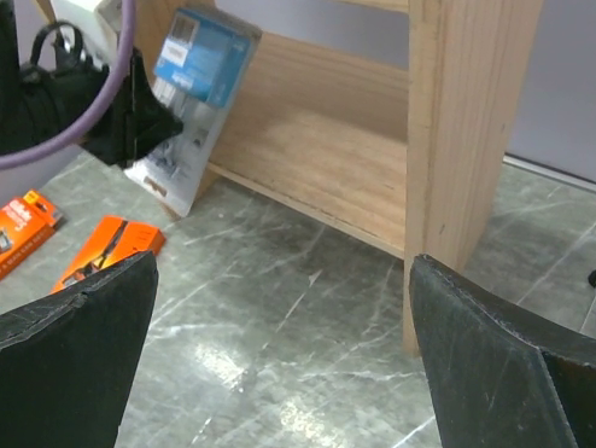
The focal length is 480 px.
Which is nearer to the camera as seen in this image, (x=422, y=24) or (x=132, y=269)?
(x=132, y=269)

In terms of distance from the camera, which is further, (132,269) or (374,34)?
(374,34)

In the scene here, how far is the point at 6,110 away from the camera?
30.2 cm

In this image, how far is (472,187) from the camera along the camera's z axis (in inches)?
16.23

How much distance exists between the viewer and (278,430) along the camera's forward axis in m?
0.515

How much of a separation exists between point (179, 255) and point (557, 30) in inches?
21.49

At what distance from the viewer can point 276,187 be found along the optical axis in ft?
1.401

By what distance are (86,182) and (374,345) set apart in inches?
21.46

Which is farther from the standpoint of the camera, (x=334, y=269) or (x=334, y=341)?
(x=334, y=269)

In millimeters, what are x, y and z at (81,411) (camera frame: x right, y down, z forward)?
(-46, 39, 101)

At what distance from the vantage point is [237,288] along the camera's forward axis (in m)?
0.624

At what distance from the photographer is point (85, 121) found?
31.7 centimetres

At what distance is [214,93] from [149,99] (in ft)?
0.205

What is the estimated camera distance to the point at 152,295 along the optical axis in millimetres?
147

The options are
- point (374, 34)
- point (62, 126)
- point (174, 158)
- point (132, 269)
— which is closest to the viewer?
point (132, 269)

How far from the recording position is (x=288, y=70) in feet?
1.713

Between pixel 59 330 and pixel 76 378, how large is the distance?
14mm

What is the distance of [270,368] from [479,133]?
0.355 metres

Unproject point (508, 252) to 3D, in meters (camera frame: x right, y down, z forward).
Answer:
(0.261, 0.036, 0.590)

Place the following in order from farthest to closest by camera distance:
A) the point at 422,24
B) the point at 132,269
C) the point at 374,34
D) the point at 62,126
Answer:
1. the point at 374,34
2. the point at 62,126
3. the point at 422,24
4. the point at 132,269

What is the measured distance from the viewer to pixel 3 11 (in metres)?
0.266

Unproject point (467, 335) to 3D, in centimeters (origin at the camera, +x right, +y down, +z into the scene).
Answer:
(3.5, 2.3, 9.8)

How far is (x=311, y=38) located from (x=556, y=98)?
1.192 ft
